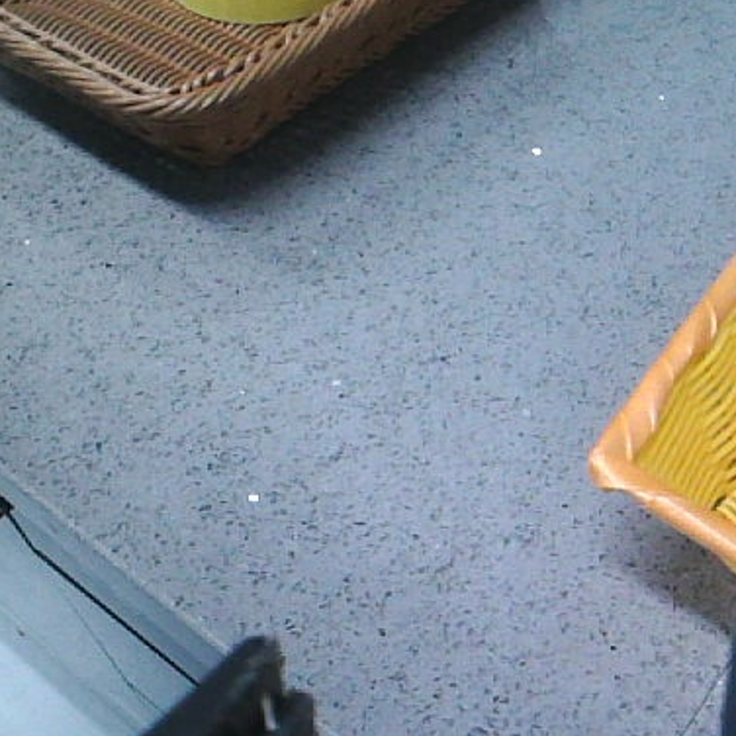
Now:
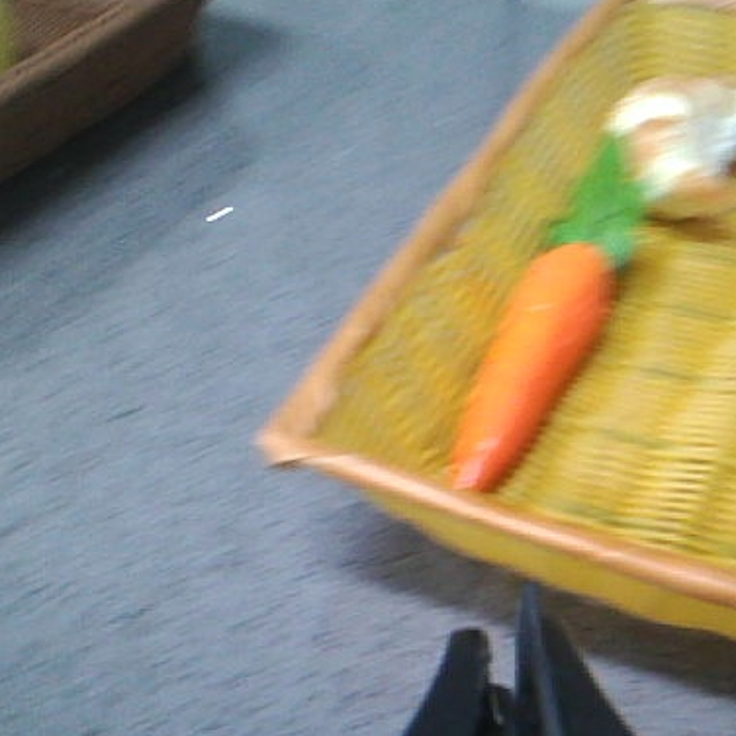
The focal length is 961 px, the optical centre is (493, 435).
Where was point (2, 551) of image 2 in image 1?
[327, 479]
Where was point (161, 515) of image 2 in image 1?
[466, 473]
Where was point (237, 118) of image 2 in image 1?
[562, 40]
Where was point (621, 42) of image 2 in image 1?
out of view
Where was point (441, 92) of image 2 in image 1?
out of view
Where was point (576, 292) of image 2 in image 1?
out of view
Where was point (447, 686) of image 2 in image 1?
on the gripper
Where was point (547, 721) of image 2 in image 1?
on the gripper
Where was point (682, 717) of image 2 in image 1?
out of view
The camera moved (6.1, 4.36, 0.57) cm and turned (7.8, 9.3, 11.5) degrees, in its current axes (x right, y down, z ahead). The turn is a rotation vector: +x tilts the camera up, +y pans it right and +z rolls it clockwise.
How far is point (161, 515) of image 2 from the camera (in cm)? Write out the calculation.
Match in image 1: (466, 473)
Lens distortion: small
With the camera's turn undone = (466, 473) rotated by (-7.8, -9.3, -11.5) degrees = (329, 628)
Disparity in x = 329 - 161 = 168 px
Pixels from centre = 329 - 493 = -164 px
Depth = (focal length * move right - pixels from centre * move ahead) / disparity = (961 * 6.1 - (-164) * 0.57) / 168 = (5862.1 - (-93.48)) / 168 = 5955.58 / 168 = 35.4 cm
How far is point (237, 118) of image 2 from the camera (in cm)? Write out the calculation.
Match in image 1: (562, 40)
Lens distortion: small
With the camera's turn undone = (562, 40) rotated by (-7.8, -9.3, -11.5) degrees = (342, 193)
Disparity in x = 342 - 237 = 105 px
Pixels from centre = 342 - 493 = -151 px
Depth = (focal length * move right - pixels from centre * move ahead) / disparity = (961 * 6.1 - (-151) * 0.57) / 105 = (5862.1 - (-86.07)) / 105 = 5948.17 / 105 = 56.6 cm
